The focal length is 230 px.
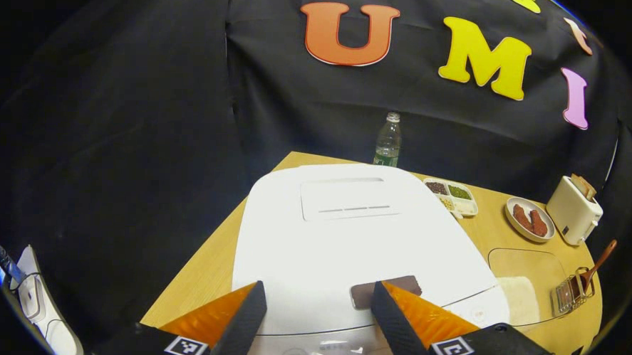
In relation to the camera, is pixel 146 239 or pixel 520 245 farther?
pixel 146 239

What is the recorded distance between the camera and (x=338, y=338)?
120mm

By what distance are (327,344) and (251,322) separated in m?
0.057

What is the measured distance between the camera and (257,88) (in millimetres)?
687

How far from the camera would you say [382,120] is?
664 mm

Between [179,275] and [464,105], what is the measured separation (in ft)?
2.844

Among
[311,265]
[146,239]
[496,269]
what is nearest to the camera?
[311,265]

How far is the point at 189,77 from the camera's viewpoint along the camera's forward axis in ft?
1.783

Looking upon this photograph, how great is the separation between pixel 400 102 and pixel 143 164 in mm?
770

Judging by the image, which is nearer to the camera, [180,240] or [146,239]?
[146,239]

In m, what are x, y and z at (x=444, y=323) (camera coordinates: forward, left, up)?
(0.081, -0.068, -0.086)

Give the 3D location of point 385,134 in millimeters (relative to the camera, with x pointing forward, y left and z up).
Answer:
(483, -154, 113)

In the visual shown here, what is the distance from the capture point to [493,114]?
551 mm

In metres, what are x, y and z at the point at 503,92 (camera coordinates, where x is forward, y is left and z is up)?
(0.496, -0.591, 0.336)

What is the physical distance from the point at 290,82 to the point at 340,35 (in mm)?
232

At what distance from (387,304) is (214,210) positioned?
77.4 centimetres

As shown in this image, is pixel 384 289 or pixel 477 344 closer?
pixel 477 344

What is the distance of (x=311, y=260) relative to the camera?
18.9 cm

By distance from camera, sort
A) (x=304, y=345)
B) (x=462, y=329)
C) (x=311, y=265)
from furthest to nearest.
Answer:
(x=311, y=265), (x=304, y=345), (x=462, y=329)

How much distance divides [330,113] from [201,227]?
62.5 cm

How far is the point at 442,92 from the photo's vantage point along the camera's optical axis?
579 mm

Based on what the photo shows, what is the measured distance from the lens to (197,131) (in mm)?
637

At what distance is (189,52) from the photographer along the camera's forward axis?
1.653 feet
